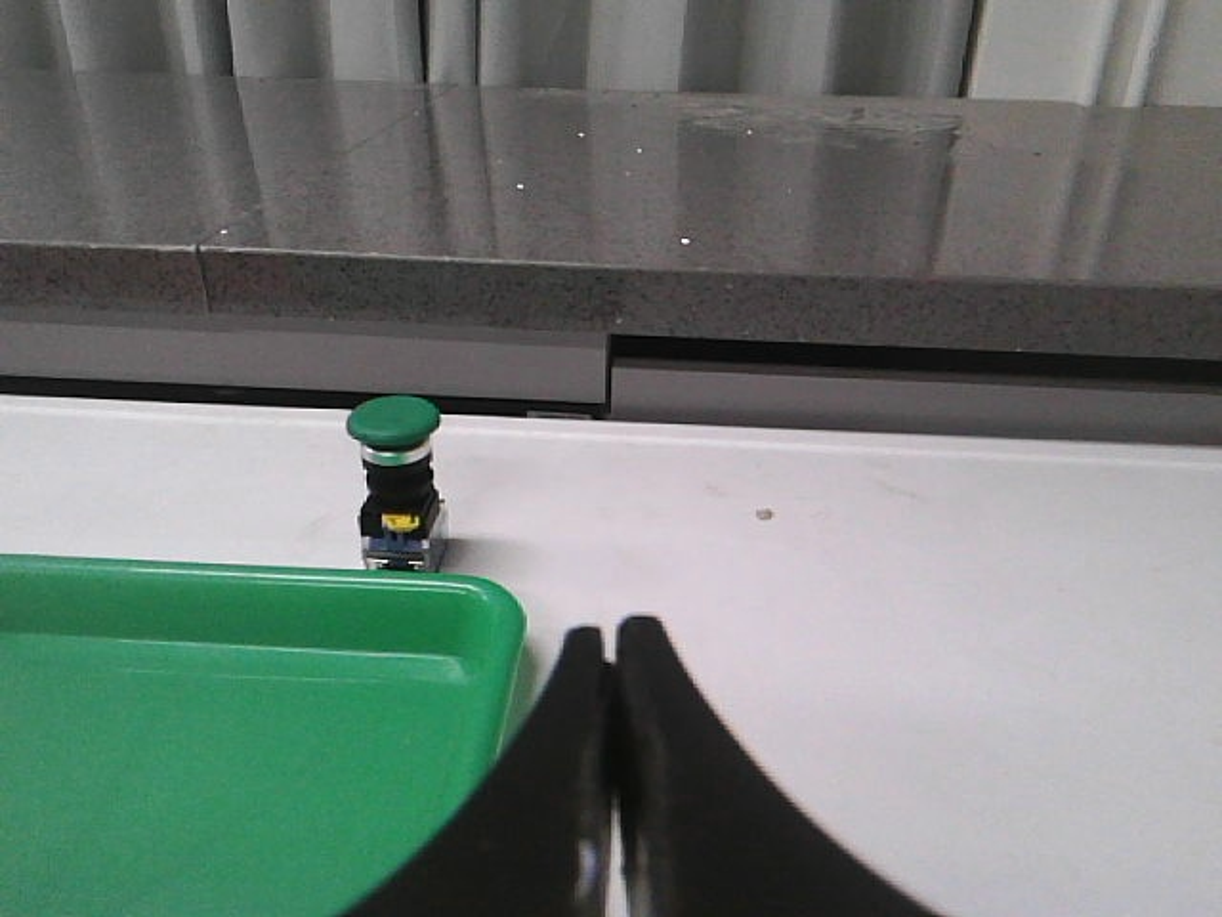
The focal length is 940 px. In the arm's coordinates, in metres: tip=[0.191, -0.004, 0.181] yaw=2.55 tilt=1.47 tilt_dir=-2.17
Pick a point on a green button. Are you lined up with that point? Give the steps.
Green button: pixel (396, 421)
Going straight down, the gripper lands: below the image
Error right in the image ≈ -0.089 m
Error up in the image ≈ 0.258 m
Image right, in the arm's axes = (cos(yaw), sin(yaw)) = (cos(2.55), sin(2.55)) = (-0.830, 0.558)
Image up, in the arm's axes = (-sin(yaw), cos(yaw)) = (-0.558, -0.830)
Move = error right × image right + error up × image up = -0.089 × (-0.830, 0.558) + 0.258 × (-0.558, -0.830) = (-0.070, -0.264) m
Goal = tip + move = (0.191, -0.004) + (-0.070, -0.264) = (0.121, -0.268) m
Length of the move = √((-0.070)² + (-0.264)²) = 0.273 m
Lined up (within 0.02 m)? 0.273 ≥ 0.02, so no
